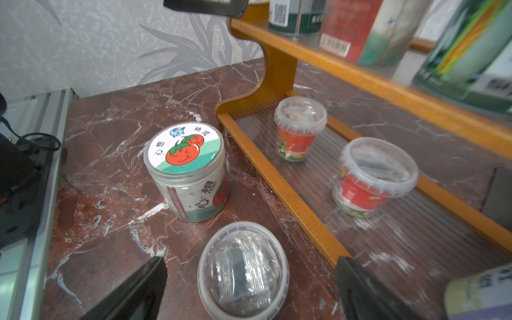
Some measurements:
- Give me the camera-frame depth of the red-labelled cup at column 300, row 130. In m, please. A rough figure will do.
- It's roughly 0.23 metres from the lens.
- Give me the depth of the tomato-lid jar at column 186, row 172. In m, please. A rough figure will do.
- It's roughly 0.17 metres from the lens.
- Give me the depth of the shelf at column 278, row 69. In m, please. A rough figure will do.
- It's roughly 0.36 metres from the lens.
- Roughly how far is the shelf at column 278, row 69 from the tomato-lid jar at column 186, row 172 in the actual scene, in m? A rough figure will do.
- About 0.29 metres.
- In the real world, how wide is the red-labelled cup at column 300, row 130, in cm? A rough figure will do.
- Somewhere near 6 centimetres.
